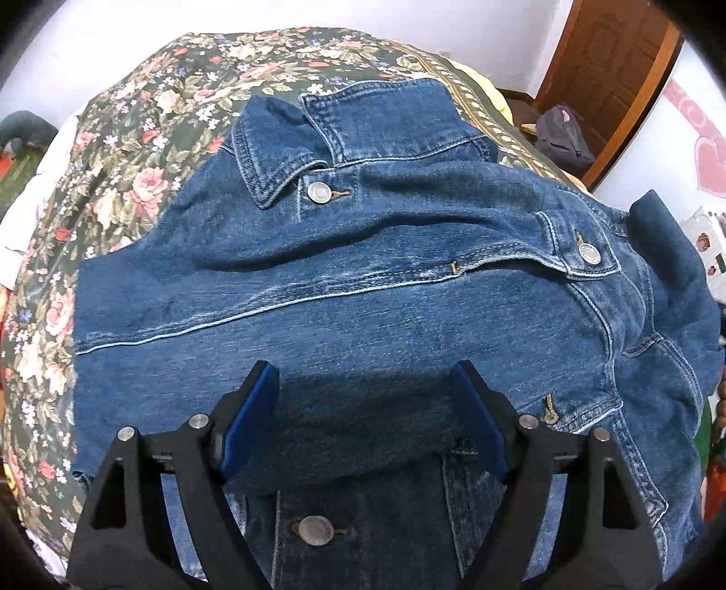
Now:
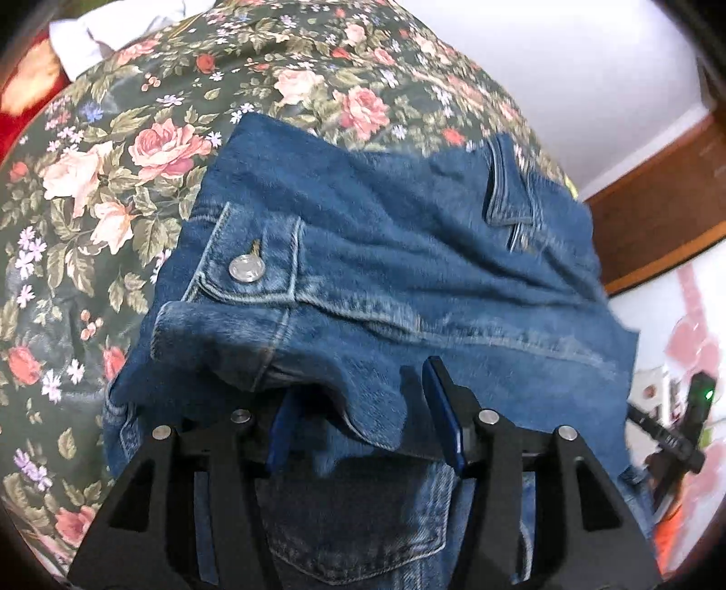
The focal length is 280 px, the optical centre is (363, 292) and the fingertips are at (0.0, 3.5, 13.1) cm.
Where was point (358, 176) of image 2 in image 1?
[133, 265]
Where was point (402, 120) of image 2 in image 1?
[176, 170]
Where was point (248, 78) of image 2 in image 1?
[86, 225]
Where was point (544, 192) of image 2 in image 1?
[338, 110]
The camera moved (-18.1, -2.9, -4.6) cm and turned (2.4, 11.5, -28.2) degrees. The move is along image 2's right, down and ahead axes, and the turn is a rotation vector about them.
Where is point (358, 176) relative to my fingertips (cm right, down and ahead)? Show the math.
Same point in image 1: (133, 265)
Lens distortion: too large to triangulate
Estimated depth: about 17.8 cm
Right of the camera: about -0.3 cm
Down from the camera: about -7.8 cm
Offset = (right, down, depth) - fingertips = (-0.3, -7.8, 17.8) - (0.0, 3.5, 13.1) = (-0.3, -11.3, 4.7) cm
Between the fingers? no
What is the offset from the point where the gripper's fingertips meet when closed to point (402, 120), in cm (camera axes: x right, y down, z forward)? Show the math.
Same point in image 1: (176, 170)
Lens distortion: too large to triangulate
Estimated depth: about 22.6 cm
Right of the camera: about 3.7 cm
Down from the camera: about -16.2 cm
Offset = (right, down, depth) - fingertips = (3.7, -16.2, 22.6) - (0.0, 3.5, 13.1) = (3.7, -19.7, 9.5) cm
Between the fingers? no
